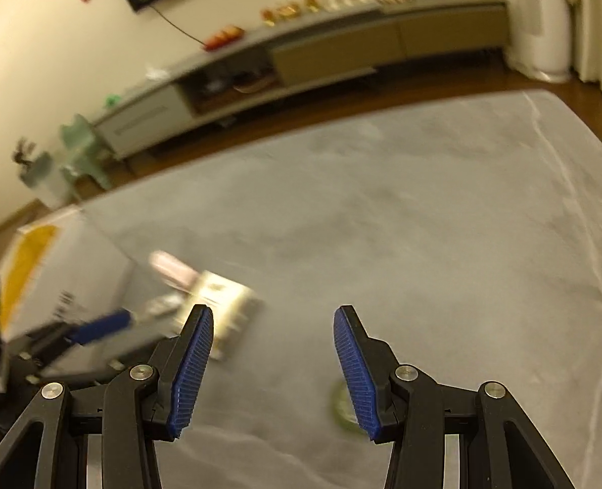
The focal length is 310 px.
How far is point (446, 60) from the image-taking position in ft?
4.347

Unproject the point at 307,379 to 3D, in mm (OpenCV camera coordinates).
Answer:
(7, 109, 237)

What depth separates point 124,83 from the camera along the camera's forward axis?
153.7 cm

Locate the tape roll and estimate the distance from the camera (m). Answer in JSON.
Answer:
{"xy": [342, 405], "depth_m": 0.214}

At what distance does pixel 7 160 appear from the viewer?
6.146ft

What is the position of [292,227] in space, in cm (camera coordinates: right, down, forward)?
(-0.9, -1.9, 34.9)

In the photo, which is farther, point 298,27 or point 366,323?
point 298,27

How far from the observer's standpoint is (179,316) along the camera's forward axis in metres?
0.312

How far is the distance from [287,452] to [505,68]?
1830 mm

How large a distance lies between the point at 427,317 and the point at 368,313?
0.051 metres

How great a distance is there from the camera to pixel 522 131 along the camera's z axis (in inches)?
12.68

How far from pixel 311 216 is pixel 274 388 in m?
0.190

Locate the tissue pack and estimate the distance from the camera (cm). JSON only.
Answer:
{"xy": [229, 304], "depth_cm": 27.7}

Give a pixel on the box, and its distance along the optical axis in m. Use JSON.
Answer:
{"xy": [72, 261], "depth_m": 0.296}

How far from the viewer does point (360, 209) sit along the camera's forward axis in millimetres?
334

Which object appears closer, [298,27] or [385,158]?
[385,158]

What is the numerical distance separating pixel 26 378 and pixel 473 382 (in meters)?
0.311

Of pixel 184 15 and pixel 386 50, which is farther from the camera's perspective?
pixel 184 15

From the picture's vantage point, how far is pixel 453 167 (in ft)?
1.068

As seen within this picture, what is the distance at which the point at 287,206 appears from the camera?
37.4 centimetres
